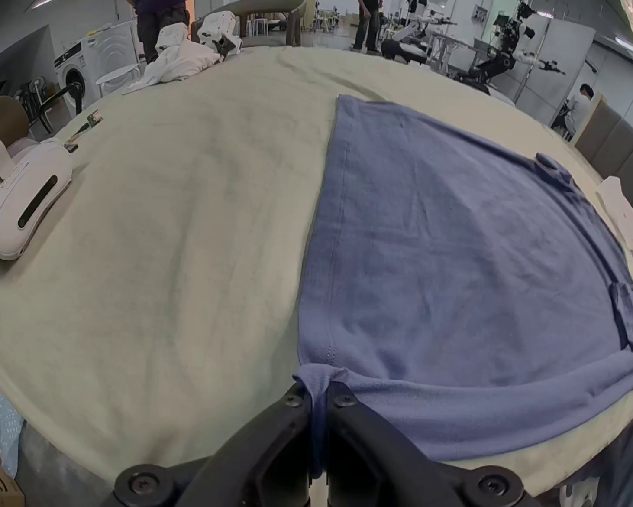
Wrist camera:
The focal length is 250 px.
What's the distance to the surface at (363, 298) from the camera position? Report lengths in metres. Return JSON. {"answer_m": 0.158}
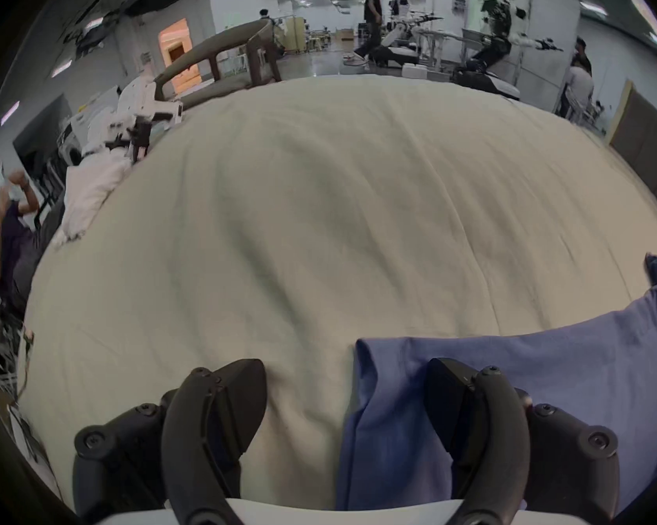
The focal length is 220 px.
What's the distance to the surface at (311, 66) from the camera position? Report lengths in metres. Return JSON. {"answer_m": 2.951}
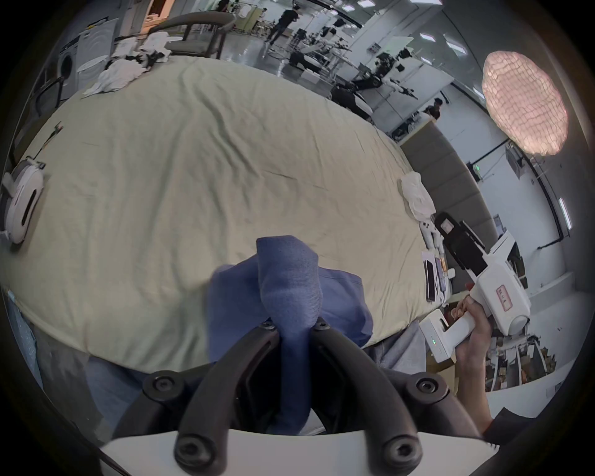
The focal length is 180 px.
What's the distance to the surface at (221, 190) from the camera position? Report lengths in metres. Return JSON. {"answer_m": 0.286}
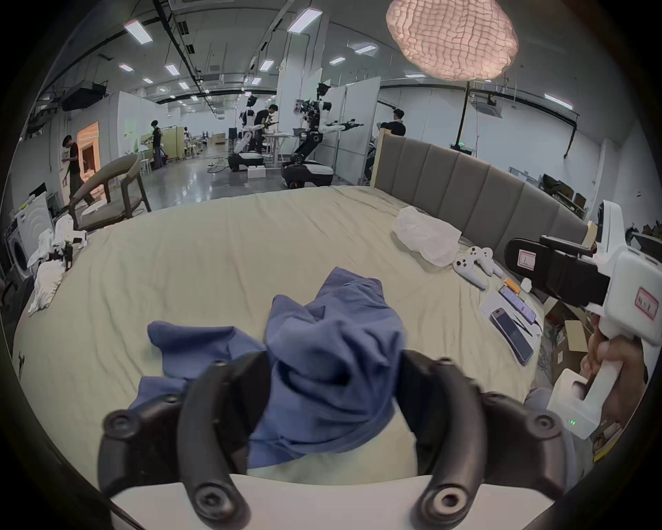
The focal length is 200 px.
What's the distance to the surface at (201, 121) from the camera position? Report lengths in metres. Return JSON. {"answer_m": 4.367}
